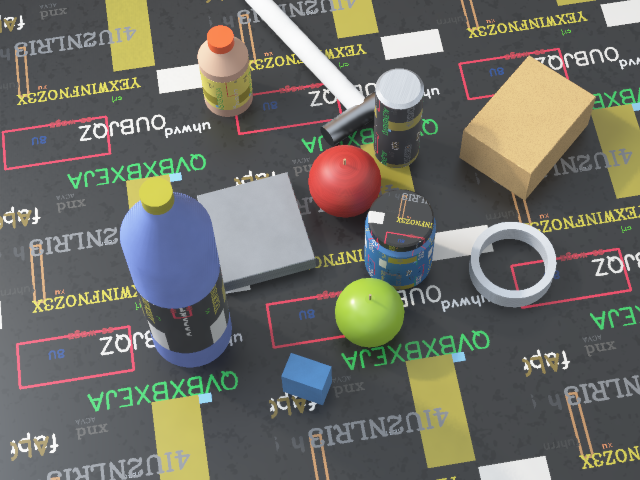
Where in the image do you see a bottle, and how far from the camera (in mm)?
(177, 274), 1261 mm

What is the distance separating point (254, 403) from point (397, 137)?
0.34m

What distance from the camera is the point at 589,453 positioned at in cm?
141.0

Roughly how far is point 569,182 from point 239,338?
1.385 feet

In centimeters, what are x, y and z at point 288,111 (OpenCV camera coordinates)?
(-3.8, -15.3, 161.0)

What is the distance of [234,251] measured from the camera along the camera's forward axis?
1.50 m

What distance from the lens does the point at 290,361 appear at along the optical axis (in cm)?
141.6

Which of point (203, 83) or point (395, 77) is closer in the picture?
point (395, 77)

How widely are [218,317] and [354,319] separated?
0.14 metres

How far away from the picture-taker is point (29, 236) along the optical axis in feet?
5.05

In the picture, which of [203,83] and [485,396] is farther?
[203,83]

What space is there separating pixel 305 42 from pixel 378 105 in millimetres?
194

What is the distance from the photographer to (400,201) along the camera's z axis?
4.695 ft

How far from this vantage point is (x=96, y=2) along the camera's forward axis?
66.50 inches

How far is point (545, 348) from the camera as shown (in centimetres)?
146.5

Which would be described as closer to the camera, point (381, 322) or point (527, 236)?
point (381, 322)

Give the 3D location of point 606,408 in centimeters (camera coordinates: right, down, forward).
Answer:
(30.4, 17.9, 143.3)

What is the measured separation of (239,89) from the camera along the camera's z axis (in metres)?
1.57
